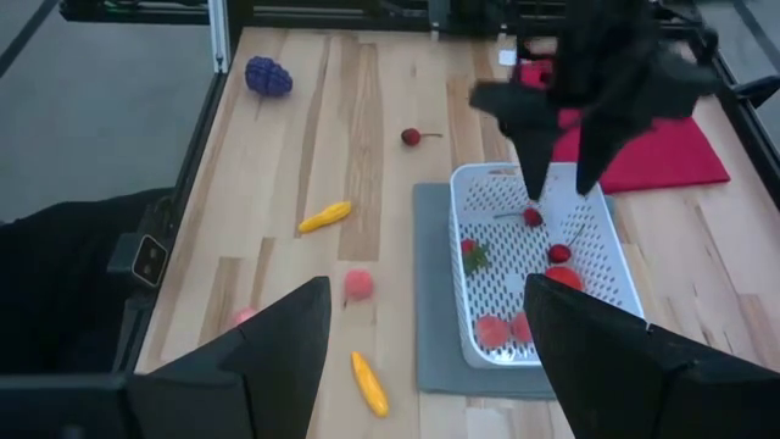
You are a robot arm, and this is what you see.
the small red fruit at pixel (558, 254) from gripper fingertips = 14.1 inches.
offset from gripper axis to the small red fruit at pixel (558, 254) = Right 6.7 inches, down 5.0 inches.
